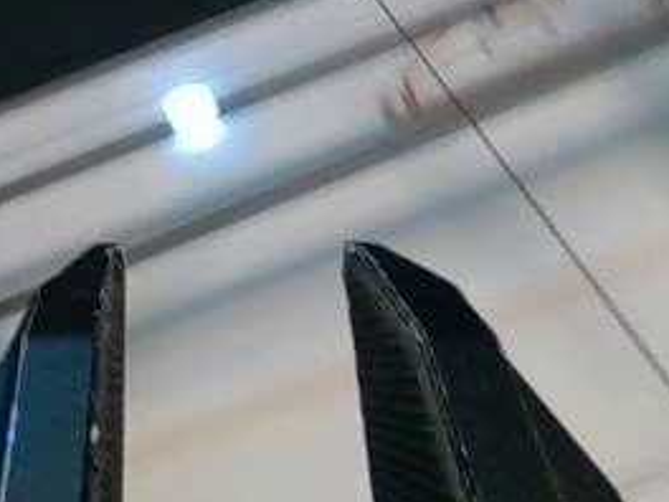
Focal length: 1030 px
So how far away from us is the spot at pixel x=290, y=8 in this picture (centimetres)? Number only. 114.0
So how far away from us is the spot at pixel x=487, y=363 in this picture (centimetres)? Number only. 9.3
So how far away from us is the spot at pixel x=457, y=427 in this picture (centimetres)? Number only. 8.6
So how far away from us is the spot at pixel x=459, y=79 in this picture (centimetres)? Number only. 107.1
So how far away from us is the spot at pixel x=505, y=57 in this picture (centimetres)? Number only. 108.1
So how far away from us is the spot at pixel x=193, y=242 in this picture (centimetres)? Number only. 98.0
